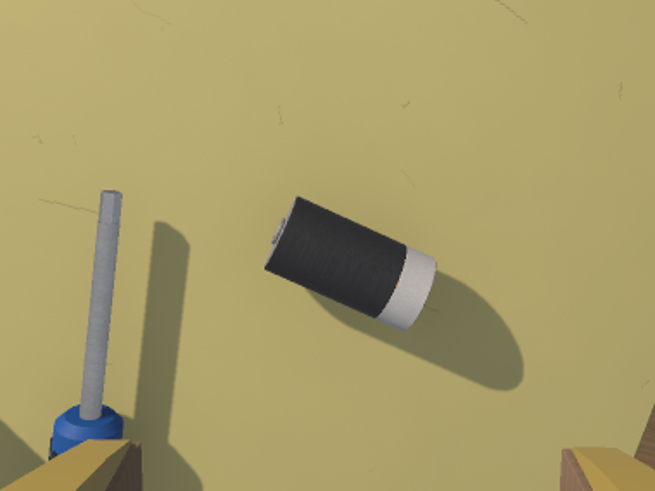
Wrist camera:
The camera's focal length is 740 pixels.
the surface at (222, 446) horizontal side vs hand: left
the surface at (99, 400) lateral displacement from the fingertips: left by 84 mm
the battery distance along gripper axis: 119 mm
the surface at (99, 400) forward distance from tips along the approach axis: 127 mm
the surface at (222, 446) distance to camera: 263 mm
